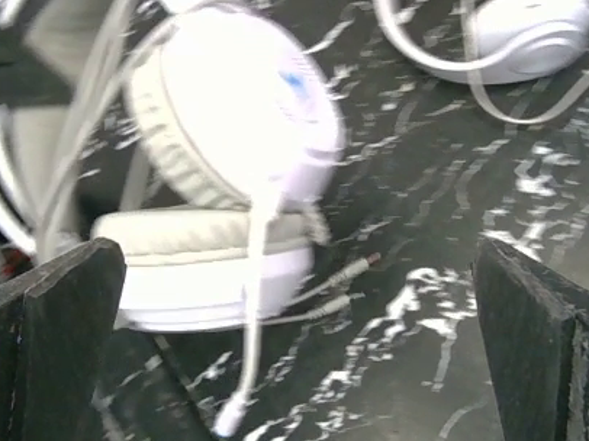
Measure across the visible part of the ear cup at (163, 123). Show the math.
Physical size ≈ 6.8 cm
Edge pixels: (132, 73), (214, 206)
Size in the image = √((214 - 132)² + (206 - 73)²) = 156 px
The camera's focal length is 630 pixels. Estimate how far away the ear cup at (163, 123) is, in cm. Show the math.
Distance = focal length × physical size / size in the image = 630 × 6.8 / 156 = 27.5 cm
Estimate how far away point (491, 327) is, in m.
0.138
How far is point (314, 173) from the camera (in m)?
0.274
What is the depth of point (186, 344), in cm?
53.5
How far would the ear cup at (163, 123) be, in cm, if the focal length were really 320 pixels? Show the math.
Distance = focal length × physical size / size in the image = 320 × 6.8 / 156 = 13.9 cm
